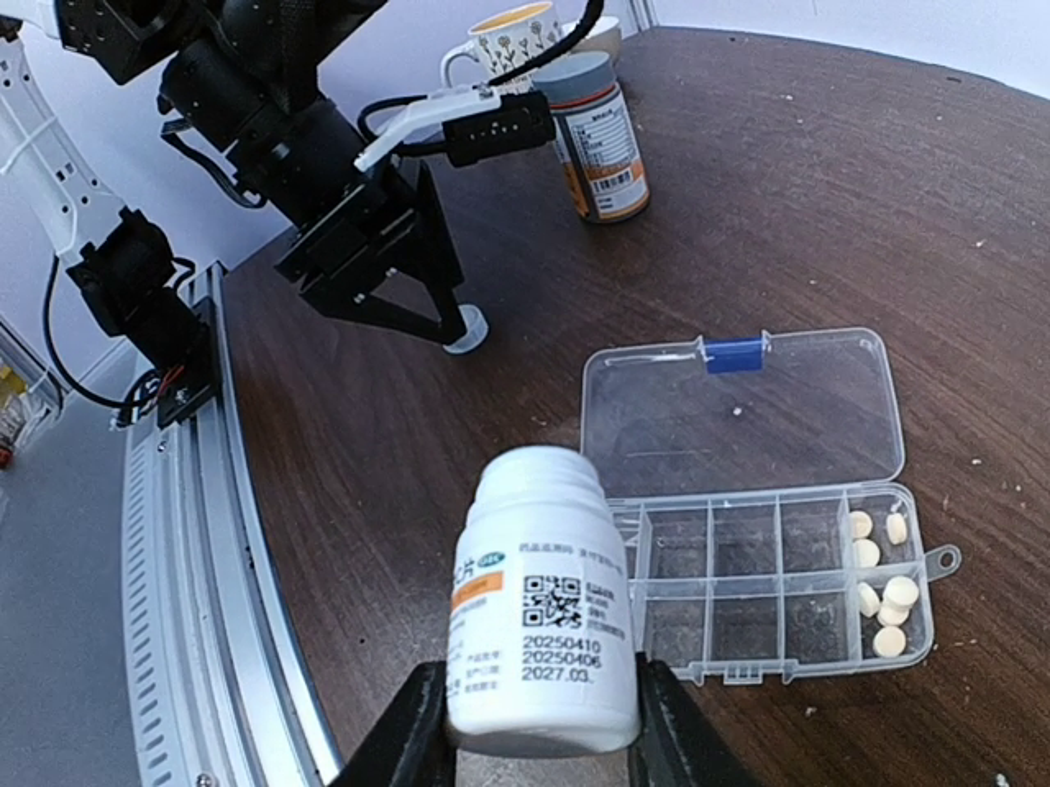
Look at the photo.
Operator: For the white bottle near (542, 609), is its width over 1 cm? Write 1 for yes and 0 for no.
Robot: 1
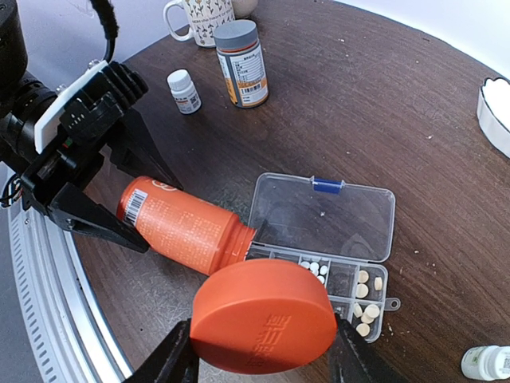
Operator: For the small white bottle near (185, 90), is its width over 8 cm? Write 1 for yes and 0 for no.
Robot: 0
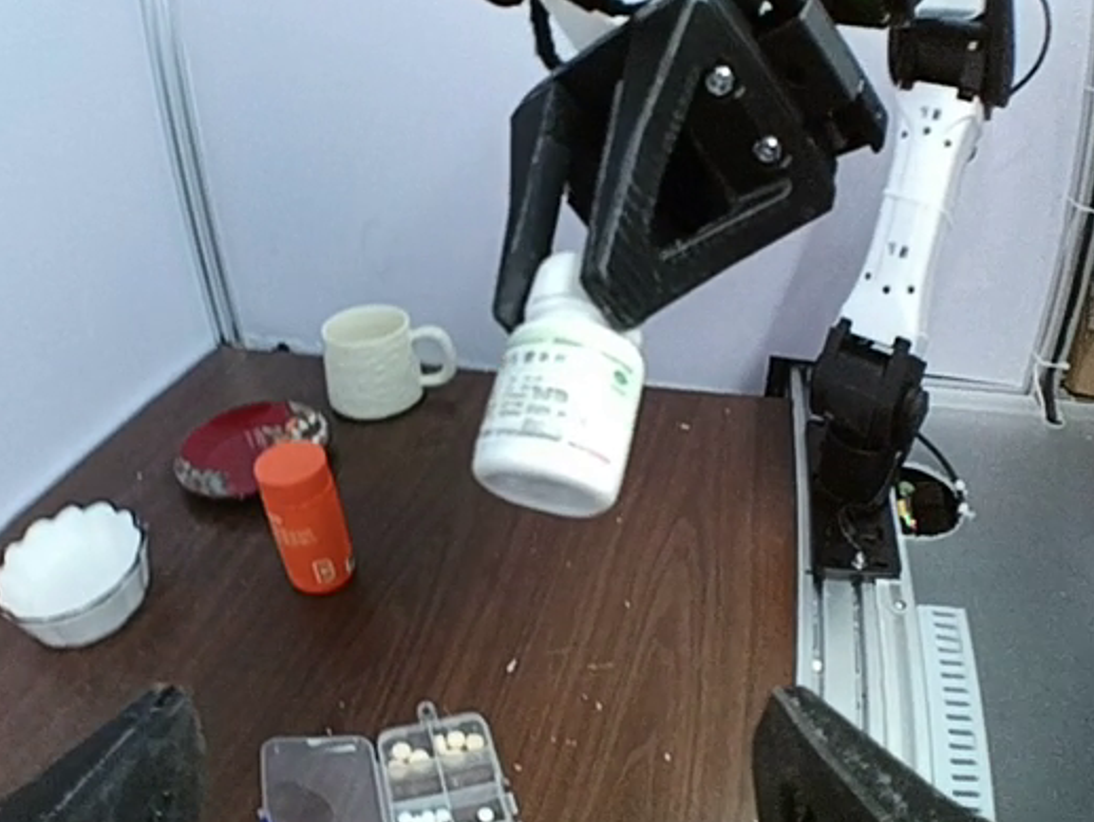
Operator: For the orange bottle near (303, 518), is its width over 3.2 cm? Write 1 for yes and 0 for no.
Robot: 1
